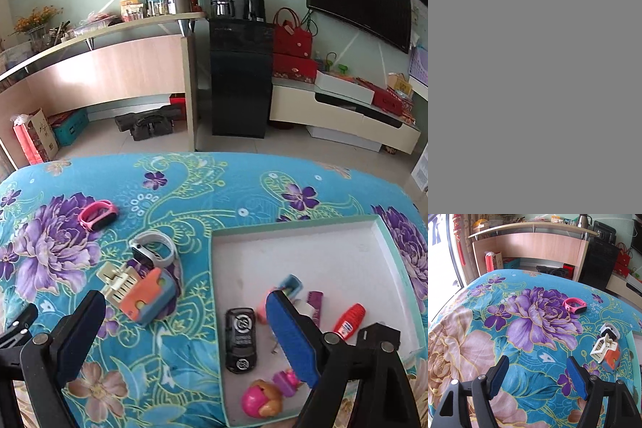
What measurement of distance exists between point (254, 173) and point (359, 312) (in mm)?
274

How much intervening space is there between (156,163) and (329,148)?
4.252ft

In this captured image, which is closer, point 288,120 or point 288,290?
point 288,290

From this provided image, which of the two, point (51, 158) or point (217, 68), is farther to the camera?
point (51, 158)

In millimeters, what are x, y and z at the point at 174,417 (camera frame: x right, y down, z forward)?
(-31, 205, 152)

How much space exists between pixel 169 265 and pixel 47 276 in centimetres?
18.7

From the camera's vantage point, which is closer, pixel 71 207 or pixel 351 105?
pixel 71 207

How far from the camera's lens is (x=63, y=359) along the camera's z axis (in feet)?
0.168

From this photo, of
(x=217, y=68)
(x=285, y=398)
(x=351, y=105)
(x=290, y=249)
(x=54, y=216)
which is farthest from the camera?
(x=351, y=105)

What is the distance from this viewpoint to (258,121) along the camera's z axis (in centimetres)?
119.6

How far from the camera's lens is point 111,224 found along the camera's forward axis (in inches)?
12.31

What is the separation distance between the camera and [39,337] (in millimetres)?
55

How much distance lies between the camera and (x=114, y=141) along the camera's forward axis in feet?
4.081

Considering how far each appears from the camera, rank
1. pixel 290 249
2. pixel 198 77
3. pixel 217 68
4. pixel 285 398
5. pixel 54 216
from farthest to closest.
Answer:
pixel 198 77, pixel 217 68, pixel 54 216, pixel 290 249, pixel 285 398

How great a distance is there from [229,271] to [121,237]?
0.160 m

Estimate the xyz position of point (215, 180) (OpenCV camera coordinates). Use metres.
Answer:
(0.004, -0.055, 0.366)

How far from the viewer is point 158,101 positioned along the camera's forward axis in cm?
140.6

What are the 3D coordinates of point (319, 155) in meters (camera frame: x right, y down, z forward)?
(0.651, -0.364, 1.220)

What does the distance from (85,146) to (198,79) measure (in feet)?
2.838

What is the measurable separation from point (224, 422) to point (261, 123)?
1.310 meters

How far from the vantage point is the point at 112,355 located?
0.631ft

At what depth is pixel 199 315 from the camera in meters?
0.235

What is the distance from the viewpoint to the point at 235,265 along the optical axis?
274mm
